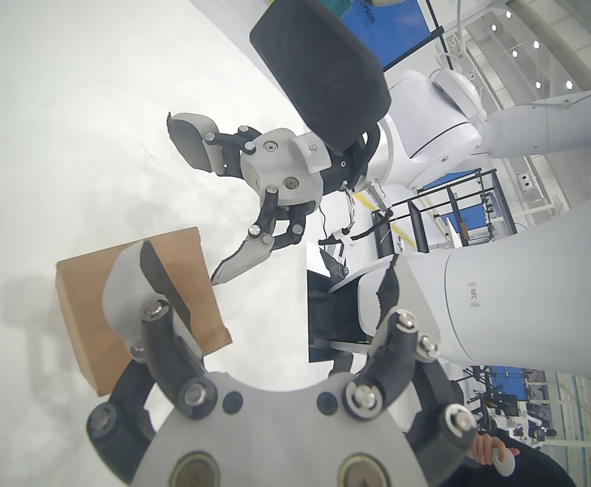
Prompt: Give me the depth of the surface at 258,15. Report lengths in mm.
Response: 1813 millimeters

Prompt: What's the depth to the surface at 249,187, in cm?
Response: 36.5 centimeters

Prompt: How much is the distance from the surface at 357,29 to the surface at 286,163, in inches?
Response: 121.4 inches

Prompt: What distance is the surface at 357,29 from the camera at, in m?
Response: 2.171 meters

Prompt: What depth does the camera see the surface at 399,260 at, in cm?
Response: 11.5 centimeters

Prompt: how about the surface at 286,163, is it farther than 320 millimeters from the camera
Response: no

